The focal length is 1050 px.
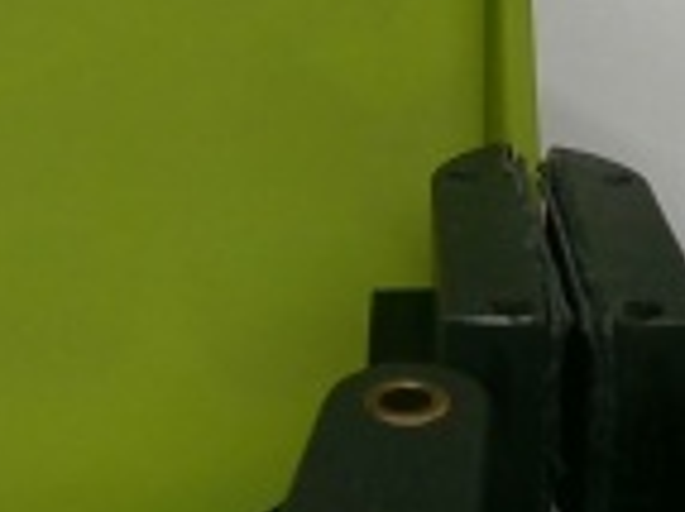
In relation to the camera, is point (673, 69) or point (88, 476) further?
point (673, 69)

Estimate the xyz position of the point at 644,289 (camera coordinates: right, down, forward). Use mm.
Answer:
(22, 2, 76)

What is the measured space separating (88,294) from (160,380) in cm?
1.0

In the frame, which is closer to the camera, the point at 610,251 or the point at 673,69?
the point at 610,251

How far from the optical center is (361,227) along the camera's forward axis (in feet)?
0.317

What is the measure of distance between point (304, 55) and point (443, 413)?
4.7 cm

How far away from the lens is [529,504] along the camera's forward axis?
0.074 meters

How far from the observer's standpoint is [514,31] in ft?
0.314

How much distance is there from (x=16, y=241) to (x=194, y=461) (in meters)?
0.026

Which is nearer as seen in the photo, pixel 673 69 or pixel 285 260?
pixel 285 260

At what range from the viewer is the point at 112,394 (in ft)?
0.305

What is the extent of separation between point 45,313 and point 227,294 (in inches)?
0.62

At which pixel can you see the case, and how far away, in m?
(170, 55), 0.102 m

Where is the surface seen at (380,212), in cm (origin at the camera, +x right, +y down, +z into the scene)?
(0.4, -0.4, 9.7)

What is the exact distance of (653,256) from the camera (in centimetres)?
8.0

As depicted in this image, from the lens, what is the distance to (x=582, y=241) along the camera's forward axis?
83 mm

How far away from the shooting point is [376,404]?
0.226 ft

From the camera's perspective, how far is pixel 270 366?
9.3 centimetres
